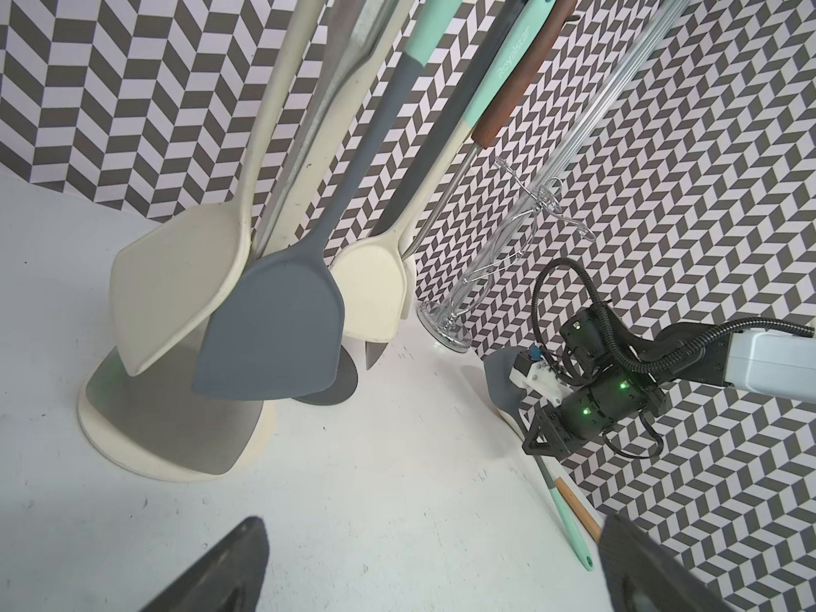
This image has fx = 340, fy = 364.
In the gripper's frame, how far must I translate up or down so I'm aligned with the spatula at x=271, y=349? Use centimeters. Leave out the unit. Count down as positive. 2.5
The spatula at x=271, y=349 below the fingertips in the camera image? no
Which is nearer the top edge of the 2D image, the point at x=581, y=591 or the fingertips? the fingertips
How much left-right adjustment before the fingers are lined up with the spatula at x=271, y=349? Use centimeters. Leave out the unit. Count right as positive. -9.7
